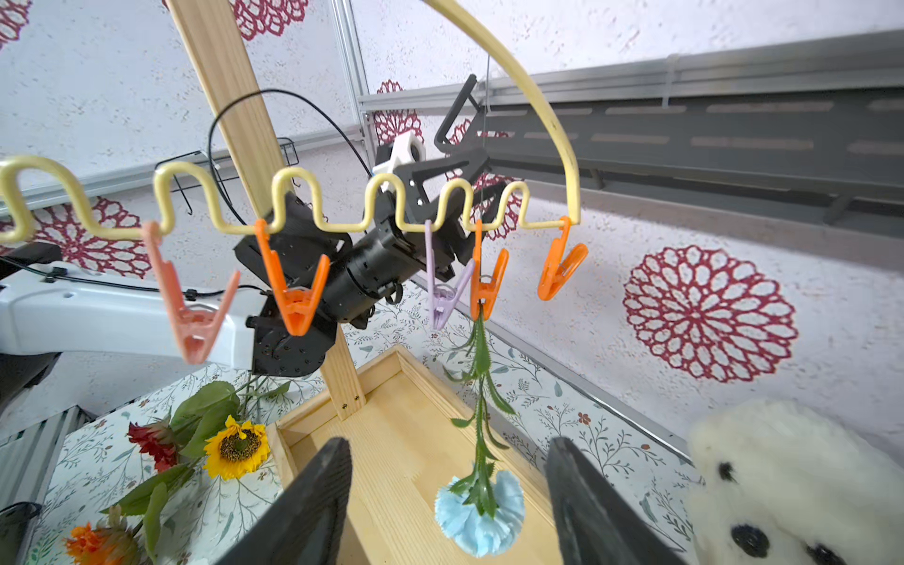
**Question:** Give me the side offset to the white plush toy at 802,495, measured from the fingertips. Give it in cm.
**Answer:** 21.5 to the right

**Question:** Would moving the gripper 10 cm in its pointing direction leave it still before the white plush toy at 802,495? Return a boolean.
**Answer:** False

